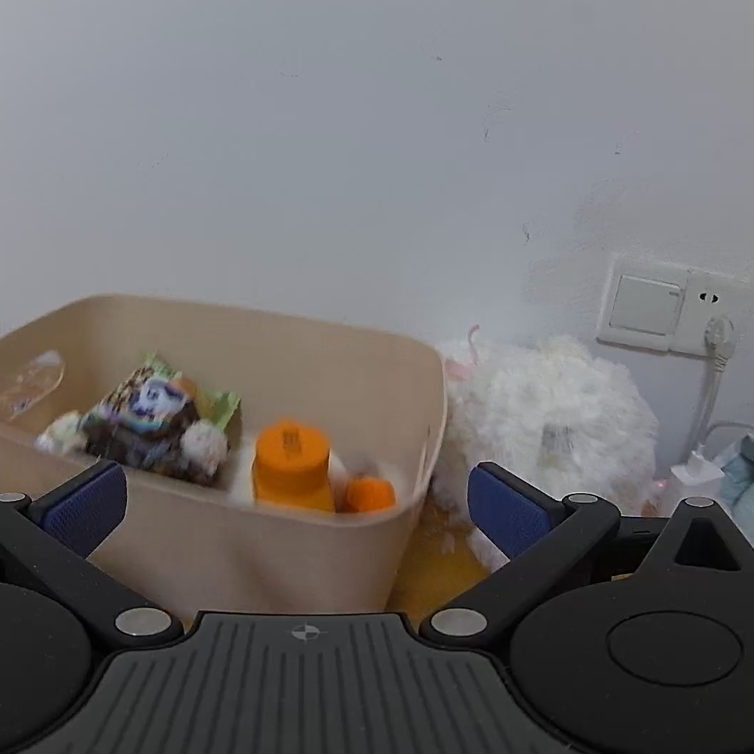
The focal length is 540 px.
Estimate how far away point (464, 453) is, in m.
0.34
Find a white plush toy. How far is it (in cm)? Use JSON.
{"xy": [546, 420], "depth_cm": 27.7}
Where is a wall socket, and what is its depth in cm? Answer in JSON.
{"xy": [709, 303], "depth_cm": 41.0}
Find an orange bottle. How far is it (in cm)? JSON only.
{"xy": [292, 460], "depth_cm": 24.5}
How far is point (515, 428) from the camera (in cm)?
29.4
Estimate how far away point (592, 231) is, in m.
0.42
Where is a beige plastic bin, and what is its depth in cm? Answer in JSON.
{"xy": [280, 528], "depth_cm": 20.3}
